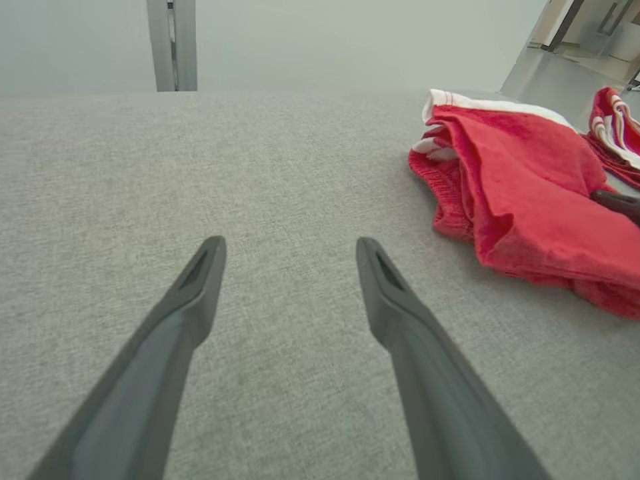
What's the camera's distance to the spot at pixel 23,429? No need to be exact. 10 cm.
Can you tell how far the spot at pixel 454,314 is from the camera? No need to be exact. 18 cm.
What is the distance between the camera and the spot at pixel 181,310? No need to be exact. 7 cm.
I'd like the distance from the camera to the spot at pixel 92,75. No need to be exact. 49 cm.
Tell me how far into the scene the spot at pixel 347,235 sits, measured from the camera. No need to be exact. 20 cm.
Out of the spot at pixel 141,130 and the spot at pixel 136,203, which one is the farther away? The spot at pixel 141,130.
